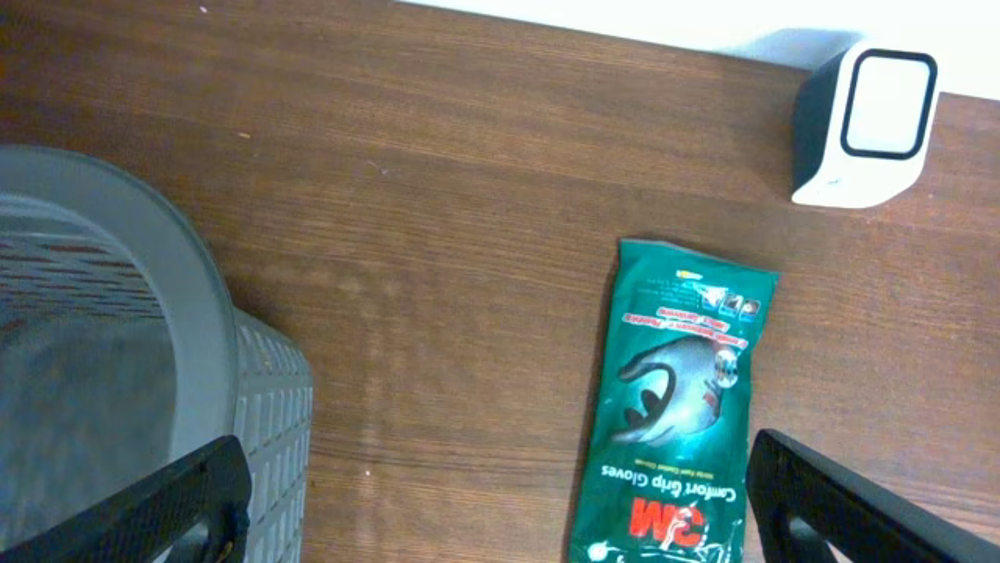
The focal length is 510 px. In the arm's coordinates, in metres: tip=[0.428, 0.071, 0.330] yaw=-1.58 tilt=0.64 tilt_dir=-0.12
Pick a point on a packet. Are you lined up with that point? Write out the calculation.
Packet: at (661, 507)
Where the gripper would land if it went straight down: (465, 395)
Error right in the picture ≈ 0.160 m
Error up in the picture ≈ -0.088 m
Picture right, in the arm's axes = (cos(yaw), sin(yaw)) = (cos(-1.58), sin(-1.58)) = (-0.009, -1.000)
Picture up, in the arm's axes = (-sin(yaw), cos(yaw)) = (1.000, -0.009)
Move = error right × picture right + error up × picture up = 0.160 × (-0.009, -1.000) + (-0.088) × (1.000, -0.009) = (-0.089, -0.159) m
New position = tip + move = (0.428, 0.071) + (-0.089, -0.159) = (0.339, -0.088) m
Distance to move = √((-0.089)² + (-0.159)²) = 0.182 m
Lined up (within 0.02 m)? 0.182 ≥ 0.02, so no
